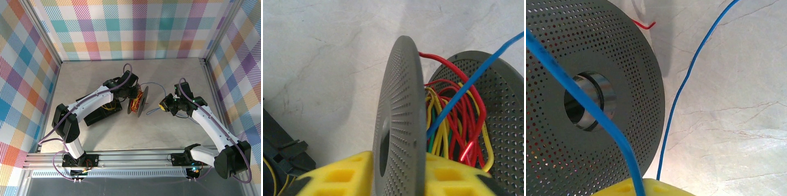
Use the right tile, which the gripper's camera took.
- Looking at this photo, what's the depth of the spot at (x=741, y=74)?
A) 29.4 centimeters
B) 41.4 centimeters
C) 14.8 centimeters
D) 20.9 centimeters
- D
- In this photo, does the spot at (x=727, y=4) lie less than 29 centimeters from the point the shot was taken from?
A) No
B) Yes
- B
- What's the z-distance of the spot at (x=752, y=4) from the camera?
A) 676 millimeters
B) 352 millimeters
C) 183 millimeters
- C
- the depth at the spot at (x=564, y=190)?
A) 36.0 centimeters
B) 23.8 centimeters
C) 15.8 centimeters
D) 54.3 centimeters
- C
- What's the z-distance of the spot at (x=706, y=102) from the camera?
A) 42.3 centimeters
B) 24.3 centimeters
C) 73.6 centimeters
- B
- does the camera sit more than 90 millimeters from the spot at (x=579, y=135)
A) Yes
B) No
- A
